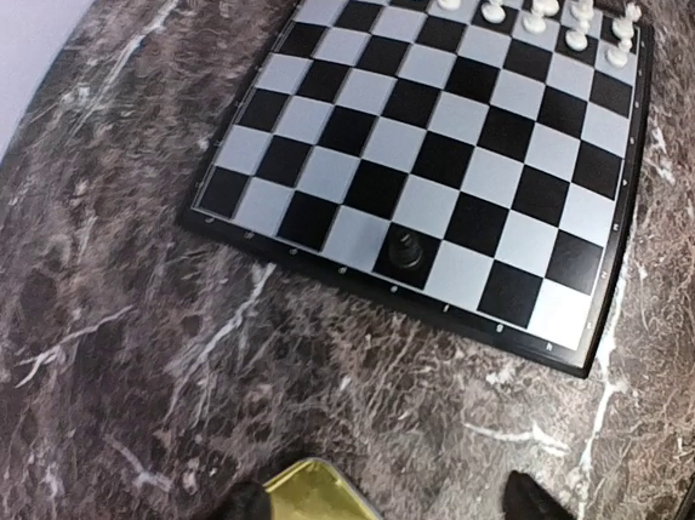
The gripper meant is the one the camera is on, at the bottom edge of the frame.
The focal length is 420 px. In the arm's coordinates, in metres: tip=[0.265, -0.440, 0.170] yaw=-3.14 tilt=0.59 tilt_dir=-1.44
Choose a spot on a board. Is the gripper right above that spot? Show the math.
Board: pixel (392, 110)
Spot straight below the gripper: (408, 410)
Gap right in the picture ≈ -0.003 m
Gap up in the picture ≈ 0.185 m
Picture right, in the arm's axes = (cos(yaw), sin(yaw)) = (cos(-3.14), sin(-3.14)) = (-1.000, -0.002)
Picture up, in the arm's axes = (-sin(yaw), cos(yaw)) = (0.002, -1.000)
Move = gap right · picture right + gap up · picture up = -0.003 · (-1.000, -0.002) + 0.185 · (0.002, -1.000) = (0.003, -0.185) m
Target = tip + move = (0.265, -0.440) + (0.003, -0.185) = (0.268, -0.625) m
Length of the move = √(0.003² + (-0.185)²) = 0.185 m
Lined up (within 0.02 m)? 0.185 ≥ 0.02, so no
